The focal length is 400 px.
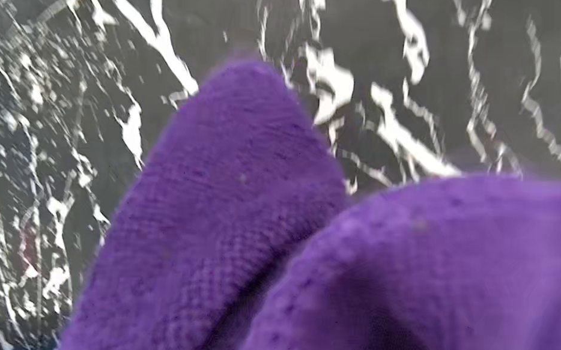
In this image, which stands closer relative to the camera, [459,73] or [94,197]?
[459,73]

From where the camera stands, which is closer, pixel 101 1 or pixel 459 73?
pixel 459 73

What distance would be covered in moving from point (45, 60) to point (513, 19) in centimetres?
28.7

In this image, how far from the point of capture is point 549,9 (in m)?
0.231

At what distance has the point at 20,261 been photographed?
27.3 cm

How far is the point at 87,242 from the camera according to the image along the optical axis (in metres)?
0.265

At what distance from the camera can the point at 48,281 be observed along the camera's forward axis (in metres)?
0.267

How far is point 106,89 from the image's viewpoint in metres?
0.275

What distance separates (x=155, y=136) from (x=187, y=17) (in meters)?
0.071

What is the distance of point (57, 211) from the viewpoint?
0.272 m

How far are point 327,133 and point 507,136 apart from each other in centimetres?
10.3

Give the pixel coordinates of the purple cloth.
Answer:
[316,341]

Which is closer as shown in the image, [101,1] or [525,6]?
[525,6]

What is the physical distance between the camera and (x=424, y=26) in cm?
24.3

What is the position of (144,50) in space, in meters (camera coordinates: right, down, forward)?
(-0.083, -0.070, 0.274)

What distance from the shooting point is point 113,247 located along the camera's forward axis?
0.072m

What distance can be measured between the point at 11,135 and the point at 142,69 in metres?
0.097

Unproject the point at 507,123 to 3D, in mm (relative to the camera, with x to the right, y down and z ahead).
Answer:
(130, -26, 227)
